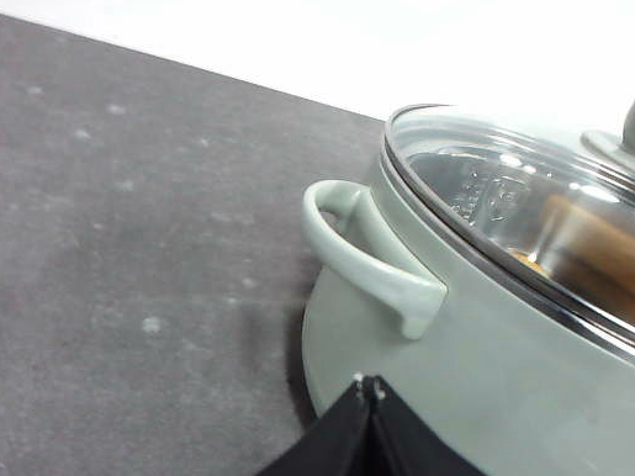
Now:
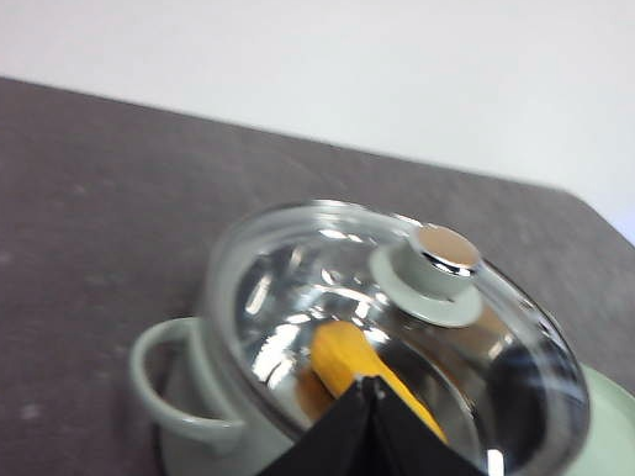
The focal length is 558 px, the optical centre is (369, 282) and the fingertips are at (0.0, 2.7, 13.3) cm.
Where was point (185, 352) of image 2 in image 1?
[360, 215]
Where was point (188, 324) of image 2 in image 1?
[358, 189]
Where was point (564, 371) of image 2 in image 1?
out of view
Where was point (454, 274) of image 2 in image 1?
out of view
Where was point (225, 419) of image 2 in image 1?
[422, 277]
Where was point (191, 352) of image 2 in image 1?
[366, 215]
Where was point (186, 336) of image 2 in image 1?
[359, 200]
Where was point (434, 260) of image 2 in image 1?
out of view
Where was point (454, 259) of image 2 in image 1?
out of view
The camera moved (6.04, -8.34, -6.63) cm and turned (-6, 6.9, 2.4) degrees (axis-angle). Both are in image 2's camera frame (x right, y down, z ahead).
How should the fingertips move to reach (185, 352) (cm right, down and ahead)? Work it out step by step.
In image 1: (360, 215)
Lens distortion: small
Corrected for the turn = (360, 215) rotated by (6, -6.9, -2.4) degrees = (287, 156)
Parallax in y = 156 - 352 = -196 px
Pixels from centre = 156 - 282 = -126 px
Depth = (focal length × move down - pixels from centre × move ahead) / parallax = (558 × (-8.34) - (-126) × (-6.63)) / (-196) = (-4653.72 - 835.38) / (-196) = -5489.1 / (-196) = 28.0 cm
Right of the camera = (x - centre x) × depth / focal length = (185 - 369) × 28.0 / 558 = -9.2 cm
Down from the camera = (y - centre y) × depth / focal length = (352 - 282) × 28.0 / 558 = 3.5 cm
From the fingertips = (right, down, depth) - fingertips = (-9.2, 3.5, 28.0) - (0.0, 2.7, 13.3) = (-9.2, 0.8, 14.7) cm
Between the fingers? no
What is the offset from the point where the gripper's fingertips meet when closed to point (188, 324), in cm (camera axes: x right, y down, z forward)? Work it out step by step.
In image 1: (358, 189)
Lens distortion: small
Corrected for the turn = (358, 189) rotated by (6, -6.9, -2.4) degrees = (284, 128)
Parallax in y = 128 - 324 = -196 px
Pixels from centre = 128 - 282 = -154 px
Depth = (focal length × move down - pixels from centre × move ahead) / parallax = (558 × (-8.34) - (-154) × (-6.63)) / (-196) = (-4653.72 - 1021.02) / (-196) = -5674.74 / (-196) = 29.0 cm
Right of the camera = (x - centre x) × depth / focal length = (188 - 369) × 29.0 / 558 = -9.4 cm
Down from the camera = (y - centre y) × depth / focal length = (324 - 282) × 29.0 / 558 = 2.2 cm
From the fingertips = (right, down, depth) - fingertips = (-9.4, 2.2, 29.0) - (0.0, 2.7, 13.3) = (-9.4, -0.5, 15.7) cm
Between the fingers? no
